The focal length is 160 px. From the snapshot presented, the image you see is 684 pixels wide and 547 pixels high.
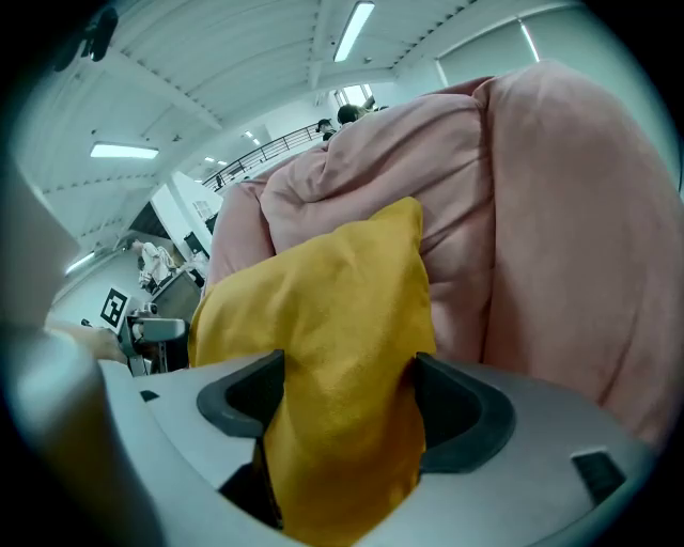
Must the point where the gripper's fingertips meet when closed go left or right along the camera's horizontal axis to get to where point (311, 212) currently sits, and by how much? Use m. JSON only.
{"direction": "left", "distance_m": 0.039}

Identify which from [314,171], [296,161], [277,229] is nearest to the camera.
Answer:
[314,171]

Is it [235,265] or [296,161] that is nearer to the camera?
[296,161]

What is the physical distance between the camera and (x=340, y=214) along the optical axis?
0.188 meters

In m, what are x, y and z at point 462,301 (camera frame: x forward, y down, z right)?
(0.141, 0.028, 0.120)

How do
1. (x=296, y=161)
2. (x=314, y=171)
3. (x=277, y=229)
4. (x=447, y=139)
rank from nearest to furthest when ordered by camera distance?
(x=447, y=139)
(x=314, y=171)
(x=296, y=161)
(x=277, y=229)

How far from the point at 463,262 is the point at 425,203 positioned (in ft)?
0.231

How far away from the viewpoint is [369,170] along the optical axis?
15.6 centimetres

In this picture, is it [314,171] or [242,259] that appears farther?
[242,259]

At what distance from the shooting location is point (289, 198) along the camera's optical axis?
0.746ft

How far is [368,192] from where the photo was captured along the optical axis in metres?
0.164

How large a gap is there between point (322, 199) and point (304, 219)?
0.041 m

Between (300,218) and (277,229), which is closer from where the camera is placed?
(300,218)

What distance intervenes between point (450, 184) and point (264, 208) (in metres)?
0.300

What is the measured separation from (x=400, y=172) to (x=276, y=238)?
0.231 meters

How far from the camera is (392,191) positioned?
0.494 ft

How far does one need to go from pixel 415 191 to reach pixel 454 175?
42 millimetres

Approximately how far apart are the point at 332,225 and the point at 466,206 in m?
0.150

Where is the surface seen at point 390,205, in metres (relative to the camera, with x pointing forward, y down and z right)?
(0.149, -0.068, 0.045)

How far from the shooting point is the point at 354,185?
17.2cm

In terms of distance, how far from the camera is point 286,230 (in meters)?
0.249

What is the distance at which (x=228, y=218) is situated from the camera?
29.1 centimetres

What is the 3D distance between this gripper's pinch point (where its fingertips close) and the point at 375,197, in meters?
0.151

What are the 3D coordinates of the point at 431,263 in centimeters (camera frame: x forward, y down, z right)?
(15.9, -1.1, 9.2)

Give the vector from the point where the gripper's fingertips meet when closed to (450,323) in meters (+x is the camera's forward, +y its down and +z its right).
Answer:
(0.038, -0.002, 0.116)

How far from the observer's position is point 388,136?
5.33 inches
